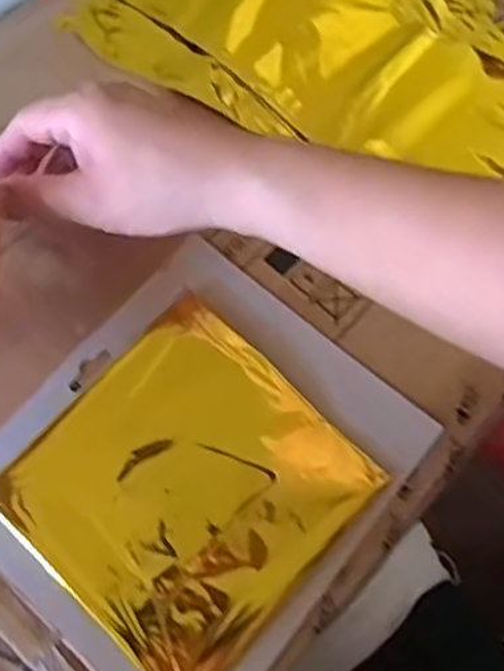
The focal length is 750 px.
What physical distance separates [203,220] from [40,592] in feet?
0.595

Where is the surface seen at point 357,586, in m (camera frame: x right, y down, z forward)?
(0.047, 0.116, 0.365)

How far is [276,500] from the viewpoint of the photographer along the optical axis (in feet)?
1.195

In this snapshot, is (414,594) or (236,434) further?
(414,594)

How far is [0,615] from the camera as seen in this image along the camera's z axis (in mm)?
331

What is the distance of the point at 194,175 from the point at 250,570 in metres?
0.181

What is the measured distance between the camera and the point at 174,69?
0.459 metres

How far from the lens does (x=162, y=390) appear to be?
36.7cm

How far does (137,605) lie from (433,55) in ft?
1.226

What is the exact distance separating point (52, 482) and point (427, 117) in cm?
31.4

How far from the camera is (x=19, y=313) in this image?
0.413m

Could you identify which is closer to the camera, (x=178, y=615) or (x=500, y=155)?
(x=178, y=615)

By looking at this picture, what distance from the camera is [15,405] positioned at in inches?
14.56

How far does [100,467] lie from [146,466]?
0.072 ft

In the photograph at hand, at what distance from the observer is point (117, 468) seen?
353 millimetres

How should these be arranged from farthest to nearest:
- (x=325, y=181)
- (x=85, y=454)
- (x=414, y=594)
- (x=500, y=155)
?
(x=414, y=594), (x=500, y=155), (x=85, y=454), (x=325, y=181)

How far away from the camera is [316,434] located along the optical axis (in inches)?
14.85

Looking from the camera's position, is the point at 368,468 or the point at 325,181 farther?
the point at 368,468

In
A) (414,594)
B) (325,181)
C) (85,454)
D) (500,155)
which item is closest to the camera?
(325,181)

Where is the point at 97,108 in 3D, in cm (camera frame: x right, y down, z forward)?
(-6.8, -10.0, 31.5)

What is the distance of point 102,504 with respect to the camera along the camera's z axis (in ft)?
1.138

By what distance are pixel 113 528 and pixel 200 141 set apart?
7.09 inches

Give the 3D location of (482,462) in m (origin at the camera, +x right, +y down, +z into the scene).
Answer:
(0.191, 0.105, 0.671)
